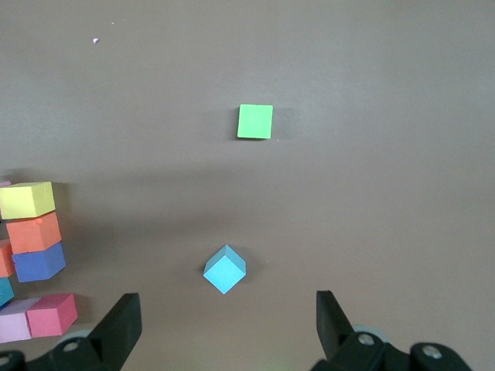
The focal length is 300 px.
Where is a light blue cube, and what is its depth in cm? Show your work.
Pixel: (226, 268)
Opposite edges: (211, 283), (238, 256)
Size in pixels = sqrt((238 - 211)^2 + (283 - 256)^2) = 38 px
Real size: about 7.5 cm
Depth = focal length * real size / size in pixels = 300 * 7.5 / 38 = 59.2 cm
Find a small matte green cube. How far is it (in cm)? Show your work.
Pixel: (255, 116)
Opposite edges: (254, 138), (256, 105)
Size in pixels = sqrt((256 - 254)^2 + (138 - 105)^2) = 33 px
Real size: about 5.8 cm
Depth = focal length * real size / size in pixels = 300 * 5.8 / 33 = 52.7 cm
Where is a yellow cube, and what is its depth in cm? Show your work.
Pixel: (23, 200)
Opposite edges: (25, 183), (28, 217)
Size in pixels = sqrt((28 - 25)^2 + (217 - 183)^2) = 34 px
Real size: about 6.3 cm
Depth = focal length * real size / size in pixels = 300 * 6.3 / 34 = 55.6 cm
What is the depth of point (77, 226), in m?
0.622
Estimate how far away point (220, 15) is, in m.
0.555
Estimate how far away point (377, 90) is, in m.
0.586
